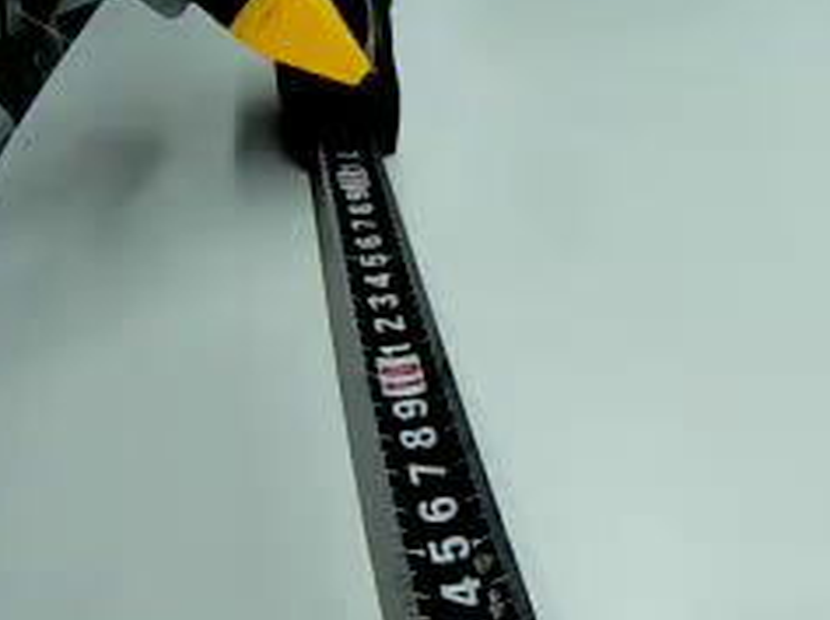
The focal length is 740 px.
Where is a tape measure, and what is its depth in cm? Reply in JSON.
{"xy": [439, 548], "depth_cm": 14.0}
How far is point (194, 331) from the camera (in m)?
0.205
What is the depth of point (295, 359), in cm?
19.8
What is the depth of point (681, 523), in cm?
16.4
